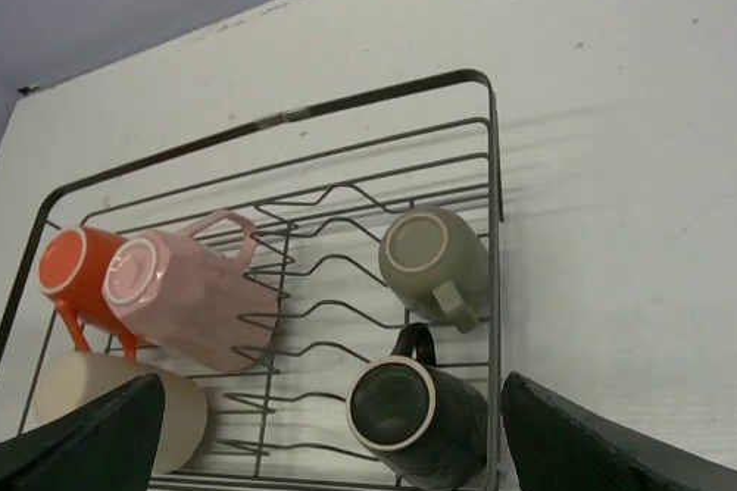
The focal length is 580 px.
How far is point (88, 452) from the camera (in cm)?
10.3
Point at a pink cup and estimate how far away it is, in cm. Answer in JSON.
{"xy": [177, 293], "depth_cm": 37.2}
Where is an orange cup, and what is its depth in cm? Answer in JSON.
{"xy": [75, 257], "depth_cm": 43.0}
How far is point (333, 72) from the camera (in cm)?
56.3
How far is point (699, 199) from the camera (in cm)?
35.4
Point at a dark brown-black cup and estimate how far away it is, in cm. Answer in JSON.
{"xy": [415, 415], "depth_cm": 28.2}
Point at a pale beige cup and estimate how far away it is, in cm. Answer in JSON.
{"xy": [75, 378], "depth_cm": 37.2}
